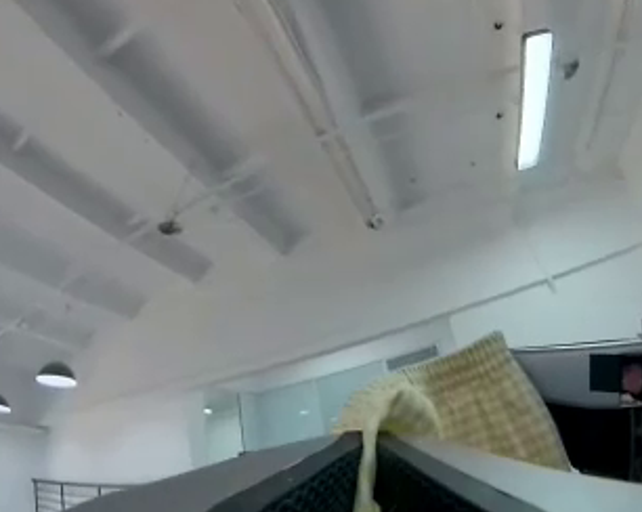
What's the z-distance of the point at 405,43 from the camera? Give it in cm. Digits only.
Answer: 214.5
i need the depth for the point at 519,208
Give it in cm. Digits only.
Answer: 318.4
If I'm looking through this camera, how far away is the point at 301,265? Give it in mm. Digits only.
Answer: 4095
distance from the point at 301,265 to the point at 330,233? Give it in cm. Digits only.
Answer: 55.5
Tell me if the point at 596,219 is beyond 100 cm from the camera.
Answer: Yes
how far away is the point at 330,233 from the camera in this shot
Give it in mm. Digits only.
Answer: 4083
